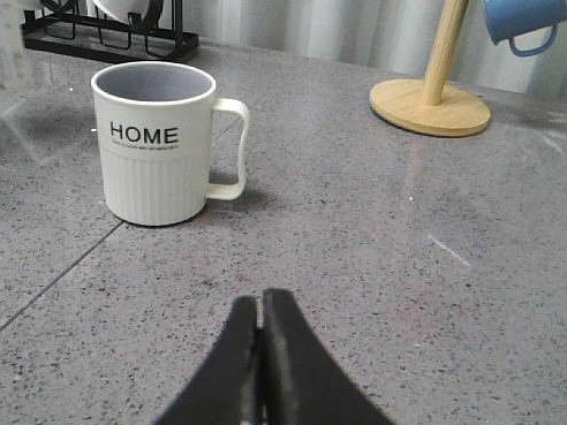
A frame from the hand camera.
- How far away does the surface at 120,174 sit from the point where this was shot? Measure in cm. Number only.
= 37.7
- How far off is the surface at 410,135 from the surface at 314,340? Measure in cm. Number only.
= 50.5
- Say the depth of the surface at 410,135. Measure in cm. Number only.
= 57.4
